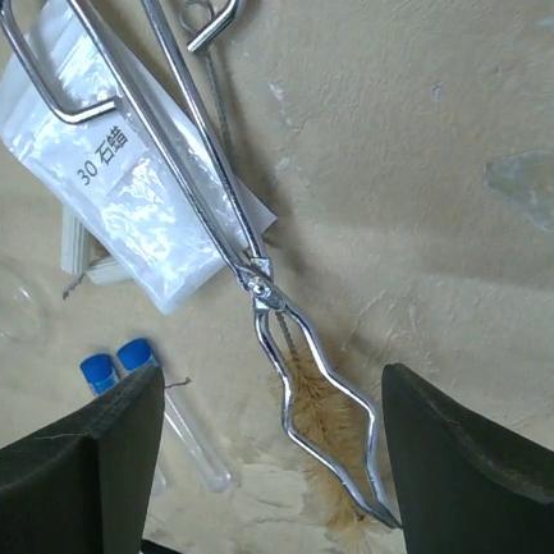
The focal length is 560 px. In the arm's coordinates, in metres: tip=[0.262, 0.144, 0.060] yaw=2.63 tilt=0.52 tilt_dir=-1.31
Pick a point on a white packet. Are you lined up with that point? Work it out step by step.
White packet: pixel (99, 165)
Going straight down, the gripper lands at: (329, 289)
Offset right in the picture ≈ -0.077 m
Offset up in the picture ≈ 0.038 m
Picture right, in the arm's axes = (cos(yaw), sin(yaw)) = (cos(2.63), sin(2.63)) = (-0.872, 0.490)
Picture up, in the arm's axes = (-sin(yaw), cos(yaw)) = (-0.490, -0.872)
Move = offset right × picture right + offset up × picture up = -0.077 × (-0.872, 0.490) + 0.038 × (-0.490, -0.872) = (0.049, -0.071) m
Goal = tip + move = (0.262, 0.144) + (0.049, -0.071) = (0.311, 0.073) m
Distance to move = √(0.049² + (-0.071)²) = 0.086 m
Lined up (within 0.02 m)? 0.086 ≥ 0.02, so no
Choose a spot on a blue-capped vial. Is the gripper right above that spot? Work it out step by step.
Blue-capped vial: pixel (96, 367)
Going straight down, the gripper lands at: (329, 289)
Offset right in the picture ≈ -0.103 m
Offset up in the picture ≈ -0.057 m
Picture right, in the arm's axes = (cos(yaw), sin(yaw)) = (cos(2.63), sin(2.63)) = (-0.872, 0.490)
Picture up, in the arm's axes = (-sin(yaw), cos(yaw)) = (-0.490, -0.872)
Move = offset right × picture right + offset up × picture up = -0.103 × (-0.872, 0.490) + (-0.057) × (-0.490, -0.872) = (0.118, -0.001) m
Goal = tip + move = (0.262, 0.144) + (0.118, -0.001) = (0.380, 0.143) m
Distance to move = √(0.118² + (-0.001)²) = 0.118 m
Lined up (within 0.02 m)? 0.118 ≥ 0.02, so no
